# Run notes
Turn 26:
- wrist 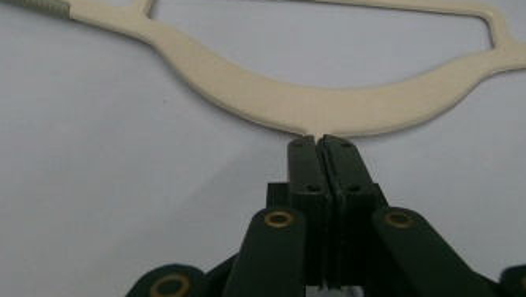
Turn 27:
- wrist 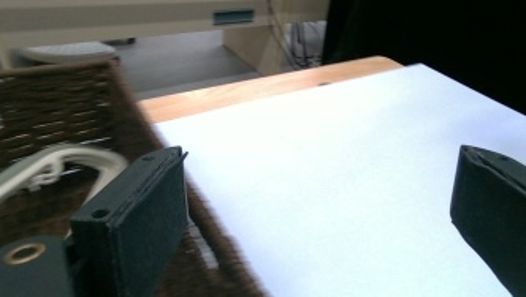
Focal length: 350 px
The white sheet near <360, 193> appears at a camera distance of 37.7 cm.
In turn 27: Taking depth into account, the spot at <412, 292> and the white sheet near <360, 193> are 11.9 cm apart.
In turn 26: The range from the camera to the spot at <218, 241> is 10.9 cm.
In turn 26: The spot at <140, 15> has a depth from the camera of 14.3 cm.
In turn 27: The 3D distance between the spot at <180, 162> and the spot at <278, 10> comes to 174.1 cm.
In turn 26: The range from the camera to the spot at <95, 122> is 12.8 cm.
